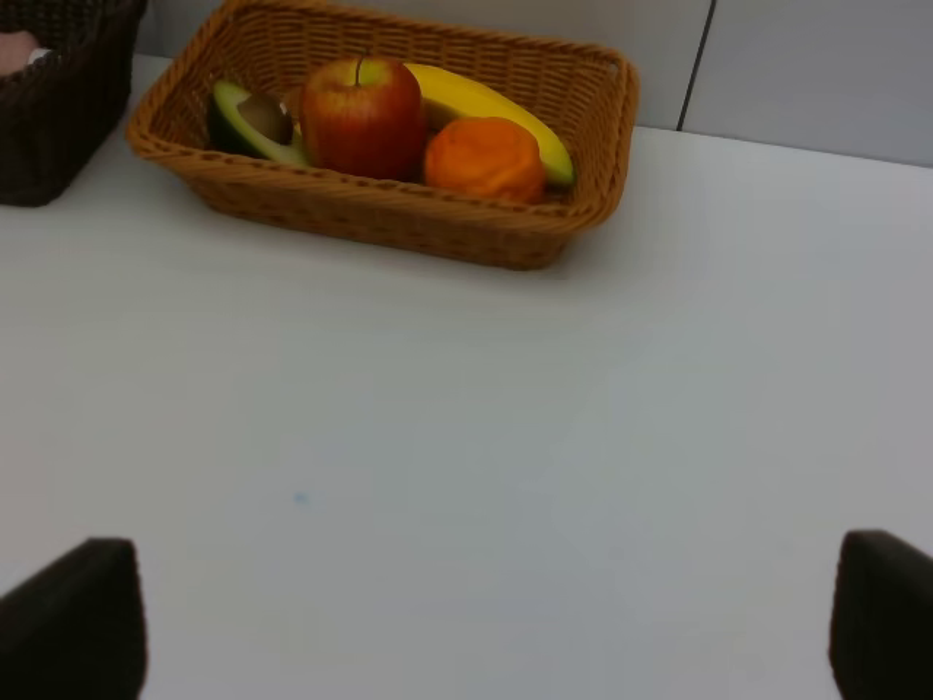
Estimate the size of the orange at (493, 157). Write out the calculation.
Physical span ≈ 7.0 cm
Edges: (428, 147), (542, 165)
Span in the image = √((542 − 428)² + (165 − 147)²) = 115 px
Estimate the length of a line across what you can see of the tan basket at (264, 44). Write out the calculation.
Physical span ≈ 29.3 cm
Edges: (149, 92), (625, 168)
Span in the image = √((625 − 149)² + (168 − 92)²) = 482 px
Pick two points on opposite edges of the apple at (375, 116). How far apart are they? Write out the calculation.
Physical span ≈ 7.7 cm
Edges: (302, 111), (426, 121)
Span in the image = √((426 − 302)² + (121 − 111)²) = 124 px
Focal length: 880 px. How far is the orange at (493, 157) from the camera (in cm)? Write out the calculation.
Distance = focal length × physical span / span in the image = 880 × 7.0 / 115 = 53.6 cm
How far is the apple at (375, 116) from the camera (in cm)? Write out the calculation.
Distance = focal length × physical span / span in the image = 880 × 7.7 / 124 = 54.6 cm
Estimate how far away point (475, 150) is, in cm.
52.8
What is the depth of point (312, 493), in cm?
44.0
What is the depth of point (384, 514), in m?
0.434
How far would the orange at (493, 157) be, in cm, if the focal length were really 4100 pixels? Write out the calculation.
Distance = focal length × physical span / span in the image = 4100 × 7.0 / 115 = 249.6 cm
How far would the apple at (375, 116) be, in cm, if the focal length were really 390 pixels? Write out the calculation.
Distance = focal length × physical span / span in the image = 390 × 7.7 / 124 = 24.2 cm
